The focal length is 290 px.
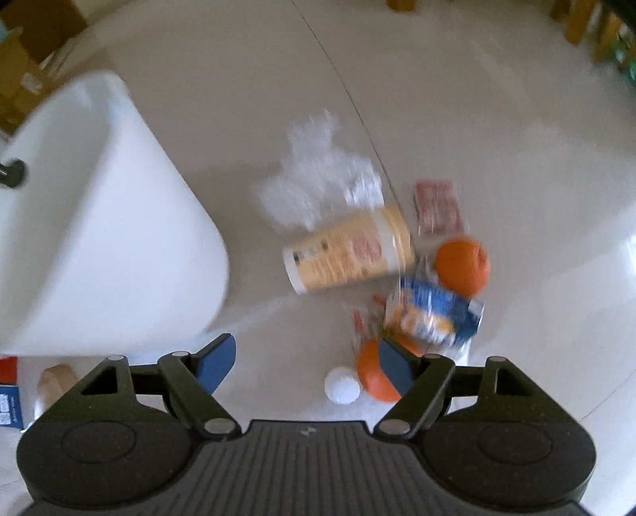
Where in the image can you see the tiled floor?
[457, 99]

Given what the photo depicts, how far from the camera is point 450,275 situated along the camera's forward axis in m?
0.31

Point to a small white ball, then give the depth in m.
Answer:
[342, 385], 0.309 m

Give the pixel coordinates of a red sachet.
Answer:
(437, 206)

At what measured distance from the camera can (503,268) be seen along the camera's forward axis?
341 mm

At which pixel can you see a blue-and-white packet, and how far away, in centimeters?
[437, 318], 28.6 centimeters

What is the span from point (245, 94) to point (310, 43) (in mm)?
187

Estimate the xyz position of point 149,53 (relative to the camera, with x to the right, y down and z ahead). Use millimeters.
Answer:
(-405, -552, 504)

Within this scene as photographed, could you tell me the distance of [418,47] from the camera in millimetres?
439

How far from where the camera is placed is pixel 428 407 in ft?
0.21

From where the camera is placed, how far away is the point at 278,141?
40.1 cm

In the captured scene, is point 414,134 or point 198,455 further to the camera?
point 414,134

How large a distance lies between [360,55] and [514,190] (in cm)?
36.5

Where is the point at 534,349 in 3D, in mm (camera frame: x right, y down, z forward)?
(315, 110, 309)

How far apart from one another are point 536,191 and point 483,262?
0.22 m

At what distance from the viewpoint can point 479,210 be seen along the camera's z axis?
0.36 metres

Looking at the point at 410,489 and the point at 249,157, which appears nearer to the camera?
the point at 410,489

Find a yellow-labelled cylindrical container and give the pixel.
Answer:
(350, 254)

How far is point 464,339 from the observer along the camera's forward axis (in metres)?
0.28

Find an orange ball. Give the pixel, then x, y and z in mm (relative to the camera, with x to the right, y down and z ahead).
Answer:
[463, 266], at (173, -5, 298)

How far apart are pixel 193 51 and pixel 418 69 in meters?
0.48

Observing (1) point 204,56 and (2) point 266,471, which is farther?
(1) point 204,56

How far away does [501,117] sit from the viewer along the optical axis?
1.303 feet
